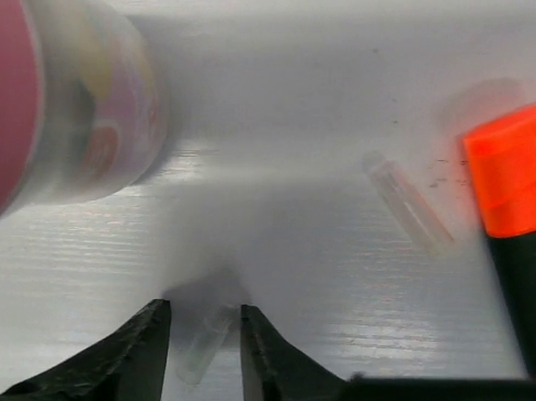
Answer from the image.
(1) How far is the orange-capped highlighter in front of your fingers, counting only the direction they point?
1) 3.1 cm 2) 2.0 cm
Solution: 2) 2.0 cm
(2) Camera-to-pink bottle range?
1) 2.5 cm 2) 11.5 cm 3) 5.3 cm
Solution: 3) 5.3 cm
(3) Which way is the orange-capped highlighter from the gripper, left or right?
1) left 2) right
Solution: 2) right
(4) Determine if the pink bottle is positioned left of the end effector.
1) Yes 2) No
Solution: 1) Yes
